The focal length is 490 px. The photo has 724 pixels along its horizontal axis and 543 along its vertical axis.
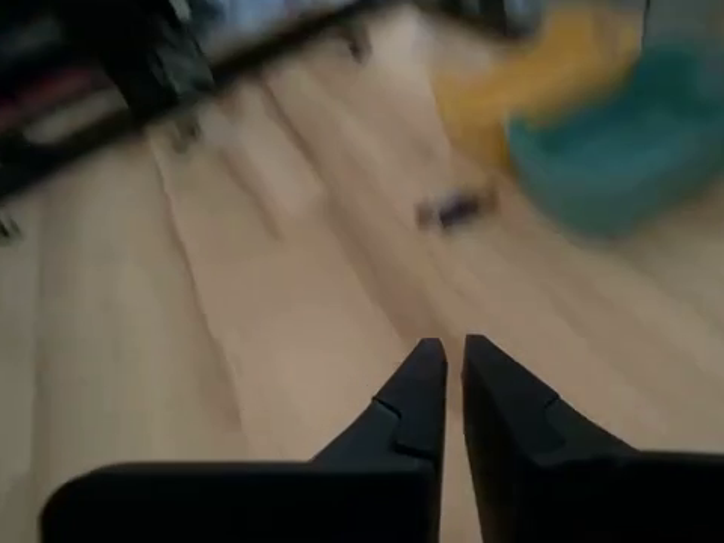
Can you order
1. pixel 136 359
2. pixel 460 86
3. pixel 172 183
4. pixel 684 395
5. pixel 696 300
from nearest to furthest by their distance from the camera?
pixel 684 395 < pixel 696 300 < pixel 136 359 < pixel 460 86 < pixel 172 183

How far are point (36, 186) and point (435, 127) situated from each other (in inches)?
18.93

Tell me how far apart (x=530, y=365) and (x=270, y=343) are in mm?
171

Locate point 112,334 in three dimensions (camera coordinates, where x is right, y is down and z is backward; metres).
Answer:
(-0.194, 0.049, -0.393)

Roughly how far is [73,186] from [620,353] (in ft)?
1.922

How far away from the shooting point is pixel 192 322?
0.375 metres

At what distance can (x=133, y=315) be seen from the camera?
15.77 inches

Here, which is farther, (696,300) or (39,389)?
(39,389)

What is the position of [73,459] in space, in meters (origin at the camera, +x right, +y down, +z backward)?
(-0.186, 0.121, -0.326)

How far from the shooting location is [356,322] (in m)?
0.329

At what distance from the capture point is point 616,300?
0.918 feet

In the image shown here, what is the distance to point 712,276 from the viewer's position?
0.269 metres

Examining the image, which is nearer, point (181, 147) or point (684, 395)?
point (684, 395)

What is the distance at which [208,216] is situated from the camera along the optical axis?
0.459m

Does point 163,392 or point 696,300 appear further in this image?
point 163,392

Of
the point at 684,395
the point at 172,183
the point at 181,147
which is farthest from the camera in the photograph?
the point at 181,147

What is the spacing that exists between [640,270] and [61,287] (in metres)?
0.469

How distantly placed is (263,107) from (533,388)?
54.9 cm

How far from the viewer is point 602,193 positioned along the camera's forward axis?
277 millimetres

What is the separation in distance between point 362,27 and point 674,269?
1.667ft

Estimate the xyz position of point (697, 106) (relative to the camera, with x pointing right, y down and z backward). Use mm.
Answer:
(239, -118, -333)

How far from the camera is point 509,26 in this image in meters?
0.501

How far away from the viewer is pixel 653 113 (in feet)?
1.176
